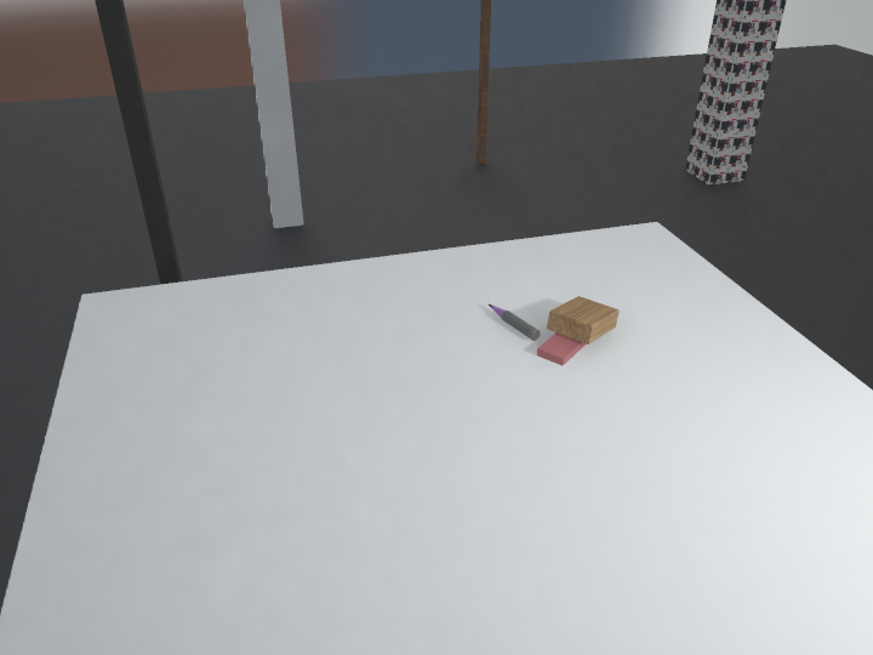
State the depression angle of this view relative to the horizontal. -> 32°
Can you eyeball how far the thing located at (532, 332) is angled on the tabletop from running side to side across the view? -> 54°
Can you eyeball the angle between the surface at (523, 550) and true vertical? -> 90°
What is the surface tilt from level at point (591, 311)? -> 10°
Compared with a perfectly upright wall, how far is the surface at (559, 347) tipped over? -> 90°
